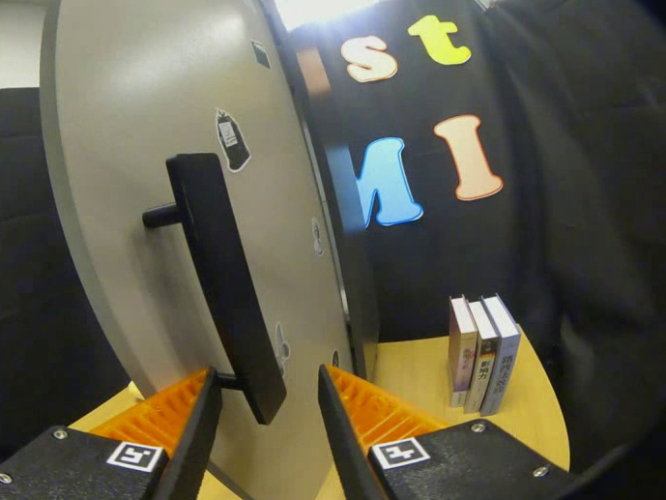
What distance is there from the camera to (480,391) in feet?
1.589

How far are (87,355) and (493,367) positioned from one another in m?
1.320

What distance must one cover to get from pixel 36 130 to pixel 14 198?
14.76 inches

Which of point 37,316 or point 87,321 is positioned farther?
point 87,321

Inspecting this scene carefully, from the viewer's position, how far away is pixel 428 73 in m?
0.884

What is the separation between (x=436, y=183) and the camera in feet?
3.141

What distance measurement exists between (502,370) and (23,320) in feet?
4.500

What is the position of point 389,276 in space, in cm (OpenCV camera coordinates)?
(19.1, 10.1, 105.7)

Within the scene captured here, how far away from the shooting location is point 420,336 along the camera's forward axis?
3.502 feet

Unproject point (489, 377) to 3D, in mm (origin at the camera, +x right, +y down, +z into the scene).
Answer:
(287, 255, 468)

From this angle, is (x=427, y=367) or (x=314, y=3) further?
(x=314, y=3)

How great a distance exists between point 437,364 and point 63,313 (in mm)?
1267

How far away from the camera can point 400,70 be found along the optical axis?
0.905 m

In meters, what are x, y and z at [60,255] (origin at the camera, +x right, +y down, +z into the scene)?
(-1.016, 0.041, 0.872)

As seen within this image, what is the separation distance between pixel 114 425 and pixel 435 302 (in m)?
1.058

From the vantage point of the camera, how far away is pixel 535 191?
2.827ft

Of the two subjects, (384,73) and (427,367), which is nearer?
(427,367)

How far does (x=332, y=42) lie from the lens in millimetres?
930

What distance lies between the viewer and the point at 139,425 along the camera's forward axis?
0.074m

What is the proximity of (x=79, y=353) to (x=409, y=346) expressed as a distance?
1.186m

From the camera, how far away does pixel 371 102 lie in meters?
0.957
